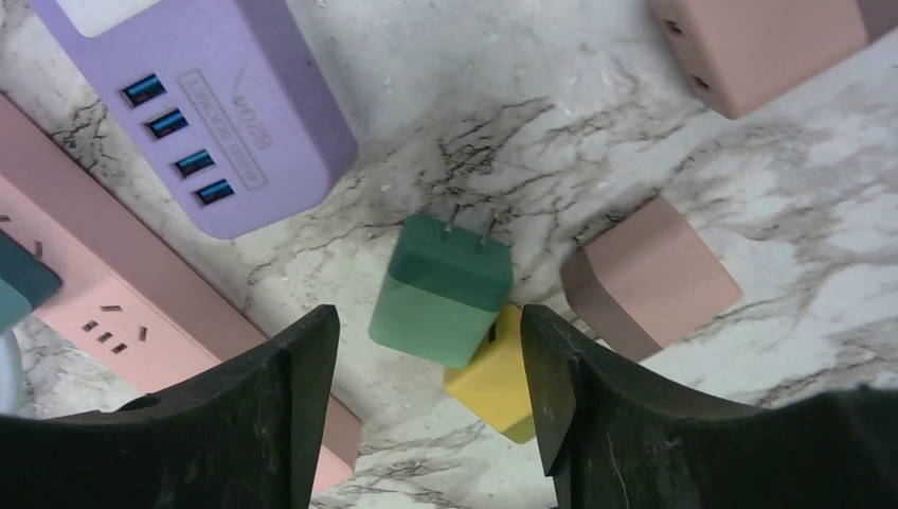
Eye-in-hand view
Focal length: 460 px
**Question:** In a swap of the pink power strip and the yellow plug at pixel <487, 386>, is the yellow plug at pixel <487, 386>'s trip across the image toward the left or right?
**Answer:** Left.

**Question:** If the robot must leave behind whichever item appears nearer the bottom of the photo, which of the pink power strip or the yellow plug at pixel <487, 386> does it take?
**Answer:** The pink power strip.

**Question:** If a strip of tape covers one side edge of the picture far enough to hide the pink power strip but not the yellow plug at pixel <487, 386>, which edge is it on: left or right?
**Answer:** Left.

